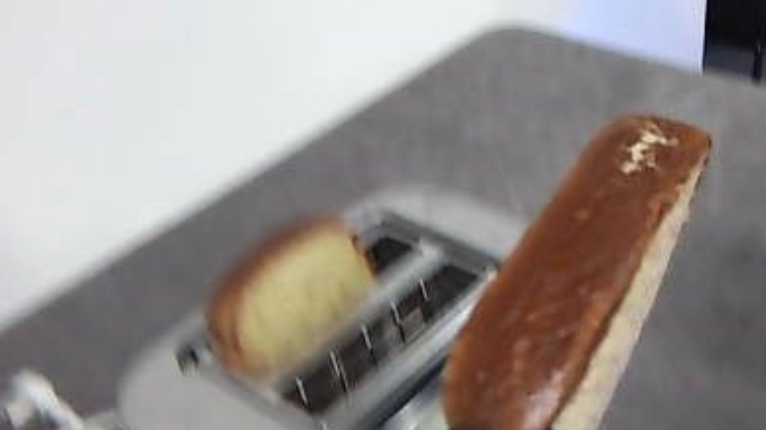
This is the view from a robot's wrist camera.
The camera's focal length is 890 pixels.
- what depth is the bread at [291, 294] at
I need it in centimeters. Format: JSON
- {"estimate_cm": 50.0}
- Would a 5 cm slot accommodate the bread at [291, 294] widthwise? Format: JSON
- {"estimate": false}
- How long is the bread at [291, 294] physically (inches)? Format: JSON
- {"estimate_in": 4.0}
